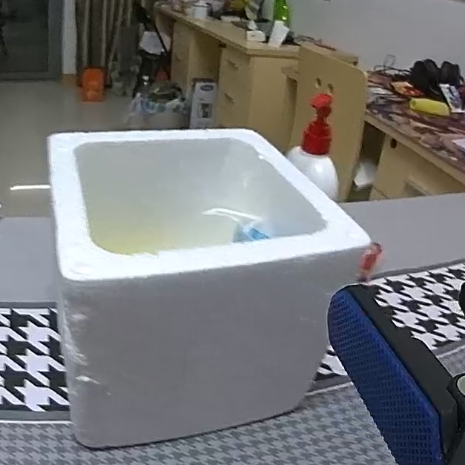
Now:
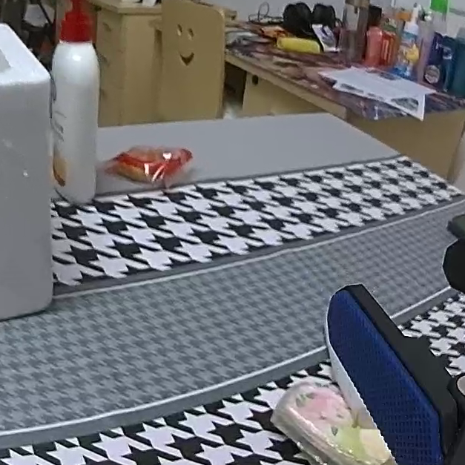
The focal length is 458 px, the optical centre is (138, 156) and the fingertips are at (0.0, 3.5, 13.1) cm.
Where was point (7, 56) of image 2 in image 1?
[315, 205]
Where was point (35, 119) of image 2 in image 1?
[352, 270]
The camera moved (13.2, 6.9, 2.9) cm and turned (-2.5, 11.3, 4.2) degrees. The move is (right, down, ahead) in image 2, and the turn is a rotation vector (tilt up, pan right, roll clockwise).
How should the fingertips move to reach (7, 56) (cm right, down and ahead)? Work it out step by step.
Match in image 1: (315, 205)
Lens distortion: significant, but it mostly cancels in the depth
Without the rotation = (315, 205) rotated by (2.5, -11.3, -4.2) degrees = (219, 174)
Parallax in x = 219 − 7 = 212 px
Pixels from centre = 219 − 138 = 81 px
Depth = (focal length × move right − pixels from centre × move ahead) ÷ parallax = (458 × 13.2 − 81 × 2.9) ÷ 212 = (6045.6 − 234.9) ÷ 212 = 5810.7 ÷ 212 = 27.4 cm
Right of the camera ≈ -8.2 cm
Down from the camera ≈ -6.3 cm
Offset = (right, down, depth) − fingertips = (-8.2, -6.3, 27.4) − (0.0, 3.5, 13.1) = (-8.2, -9.8, 14.3) cm
Would closing now pinch that exact spot? no
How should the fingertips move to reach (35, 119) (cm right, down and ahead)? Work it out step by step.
Match in image 1: (352, 270)
Lens distortion: too large to triangulate
Depth by eye ≈ 23.2 cm
Right of the camera = (x − centre x) × depth ÷ focal length = (35 − 138) × 23.2 ÷ 458 = -5.2 cm
Down from the camera = (y − centre y) × depth ÷ focal length = (119 − 156) × 23.2 ÷ 458 = -1.9 cm
Offset = (right, down, depth) − fingertips = (-5.2, -1.9, 23.2) − (0.0, 3.5, 13.1) = (-5.2, -5.4, 10.1) cm
Would closing now pinch that exact spot? no
